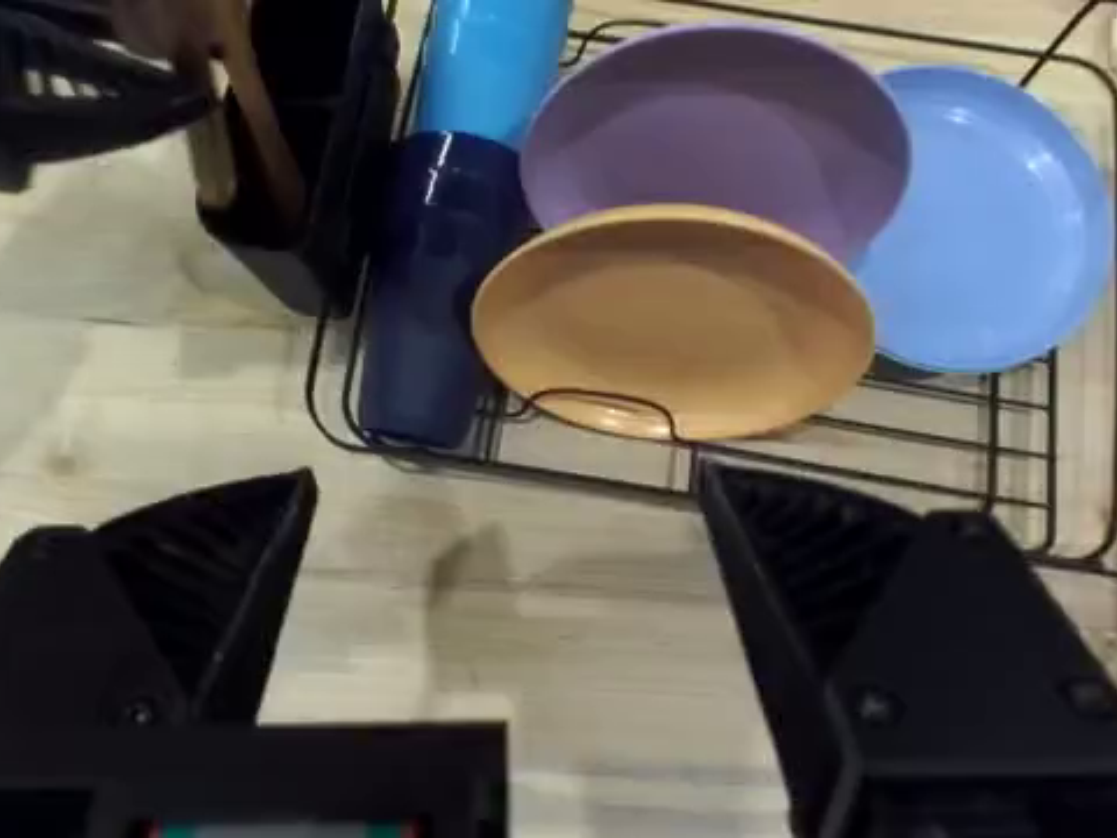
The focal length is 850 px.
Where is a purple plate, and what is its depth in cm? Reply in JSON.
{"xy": [717, 129], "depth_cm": 39.5}
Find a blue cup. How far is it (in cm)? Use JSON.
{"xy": [436, 257], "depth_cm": 39.8}
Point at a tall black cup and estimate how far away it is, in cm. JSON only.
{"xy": [310, 140], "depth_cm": 40.7}
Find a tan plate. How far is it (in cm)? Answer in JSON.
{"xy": [685, 315], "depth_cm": 39.0}
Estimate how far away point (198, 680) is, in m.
0.122
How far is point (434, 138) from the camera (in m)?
0.412
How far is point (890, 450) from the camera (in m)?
0.470
